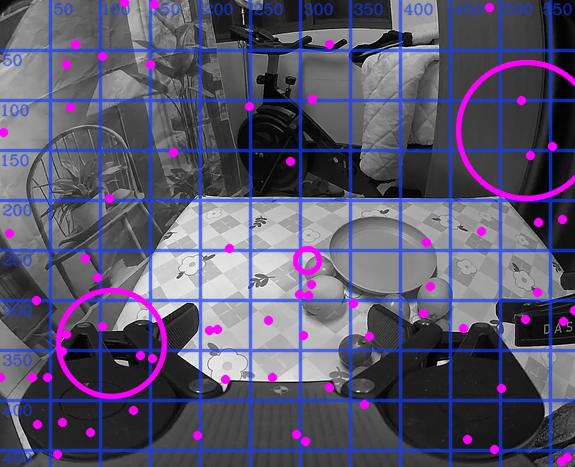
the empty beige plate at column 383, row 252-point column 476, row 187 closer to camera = empty beige plate at column 383, row 252
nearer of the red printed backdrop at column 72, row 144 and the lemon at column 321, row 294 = lemon
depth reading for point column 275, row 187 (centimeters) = 158
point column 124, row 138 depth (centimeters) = 77
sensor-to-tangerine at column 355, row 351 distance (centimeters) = 30
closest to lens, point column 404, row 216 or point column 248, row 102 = point column 404, row 216
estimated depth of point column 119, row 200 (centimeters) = 83
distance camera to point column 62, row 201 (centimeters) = 64
